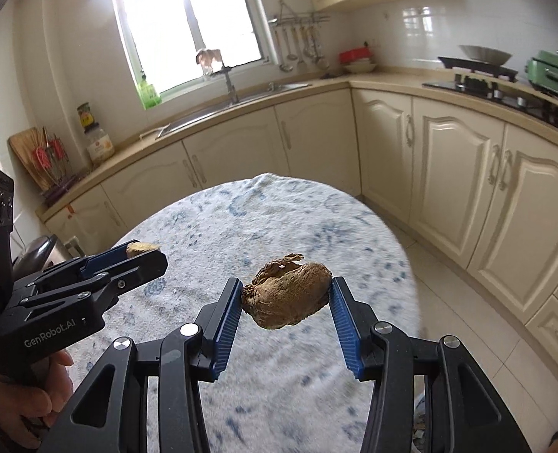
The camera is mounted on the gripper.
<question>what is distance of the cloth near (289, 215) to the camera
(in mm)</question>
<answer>The camera is 375 millimeters from the cloth near (289, 215).</answer>
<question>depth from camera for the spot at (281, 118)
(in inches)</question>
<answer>Somewhere near 39.9 inches.</answer>
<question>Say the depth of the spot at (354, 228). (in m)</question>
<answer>0.314 meters.</answer>
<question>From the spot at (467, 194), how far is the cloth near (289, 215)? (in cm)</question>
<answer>They're about 77.2 centimeters apart.</answer>
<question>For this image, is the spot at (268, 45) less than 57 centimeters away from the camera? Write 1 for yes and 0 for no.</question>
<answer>0</answer>
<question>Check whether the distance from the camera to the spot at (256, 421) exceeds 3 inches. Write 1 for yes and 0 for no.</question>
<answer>1</answer>
